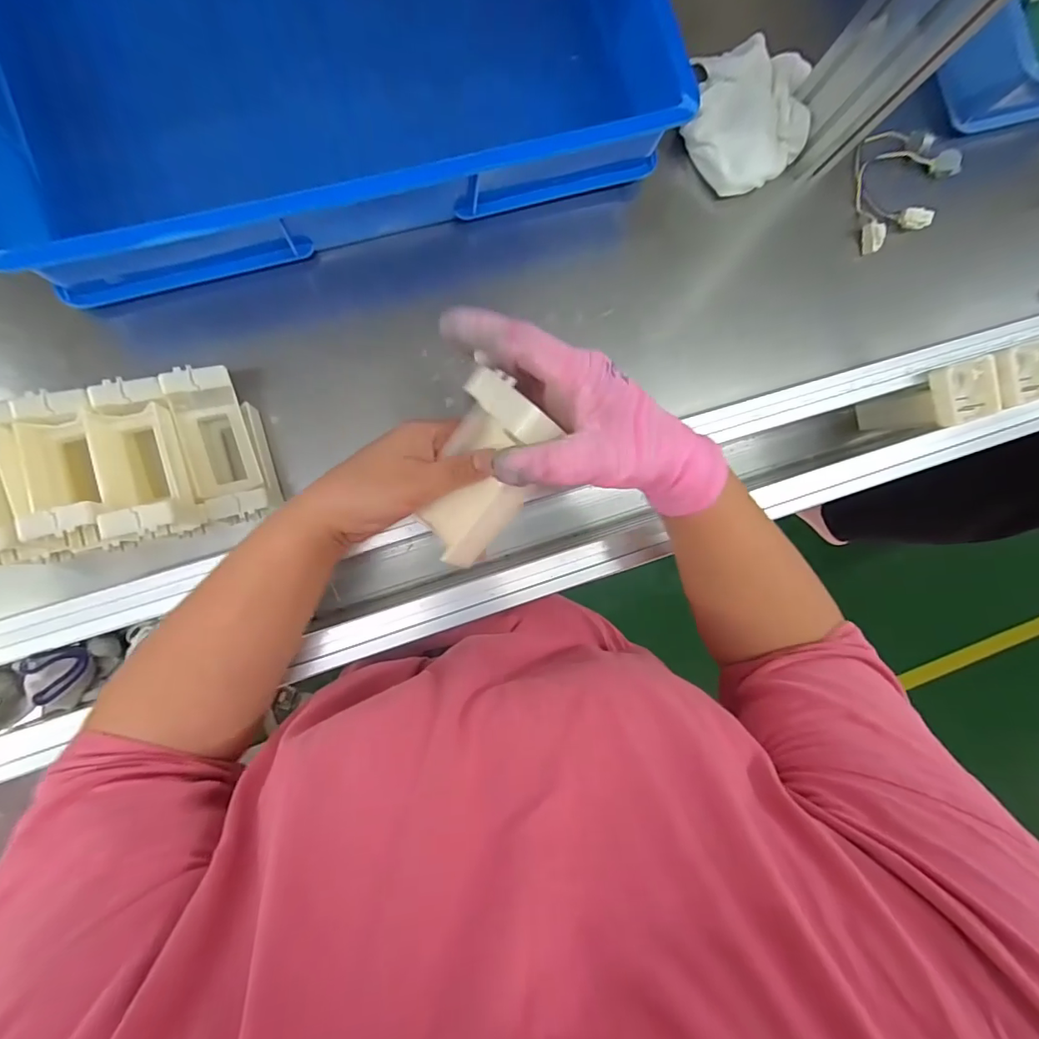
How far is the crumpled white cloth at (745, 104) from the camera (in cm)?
55.5
